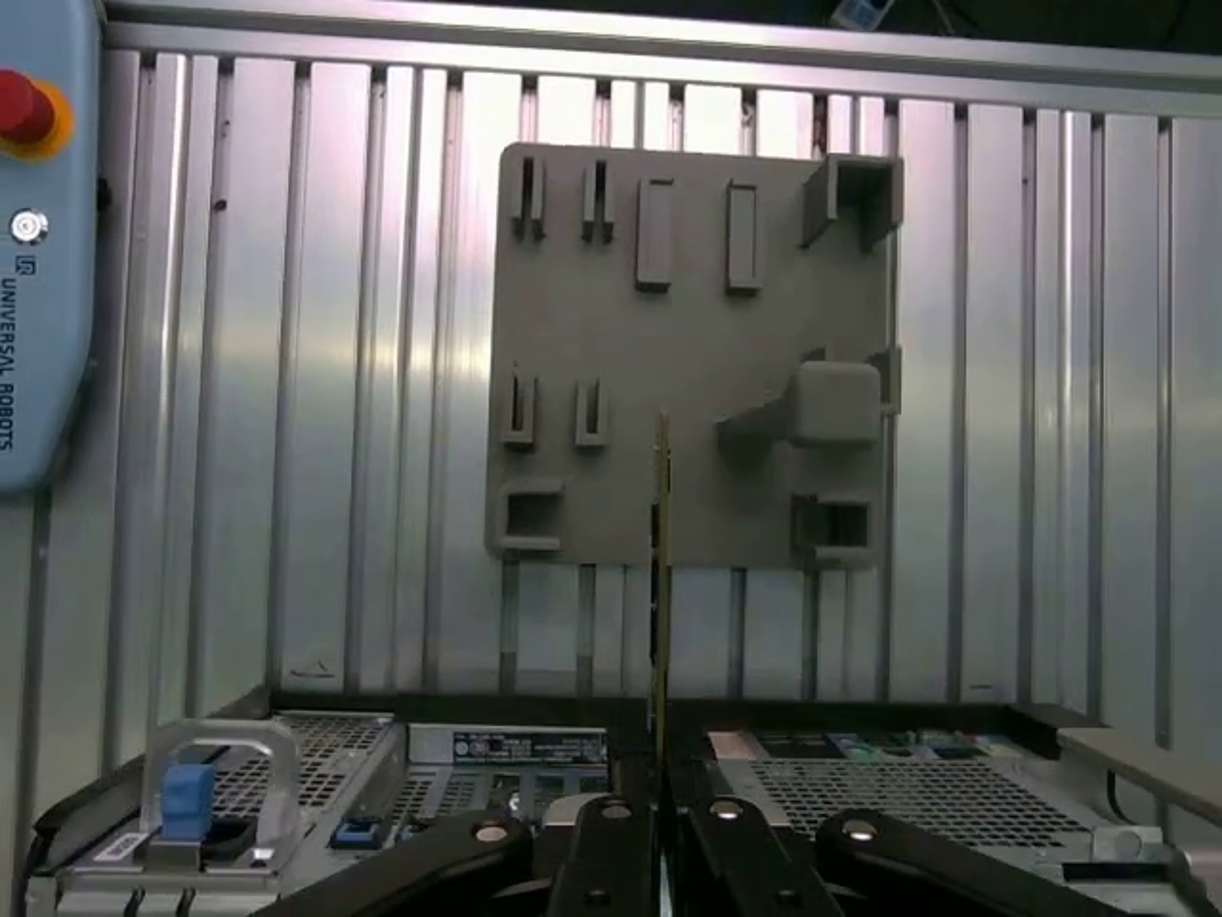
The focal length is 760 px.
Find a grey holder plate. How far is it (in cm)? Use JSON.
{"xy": [707, 291], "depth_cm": 39.4}
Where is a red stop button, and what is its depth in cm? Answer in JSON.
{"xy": [27, 113], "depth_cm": 32.9}
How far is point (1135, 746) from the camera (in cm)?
32.3
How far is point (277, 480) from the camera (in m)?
0.39
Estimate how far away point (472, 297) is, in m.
0.40
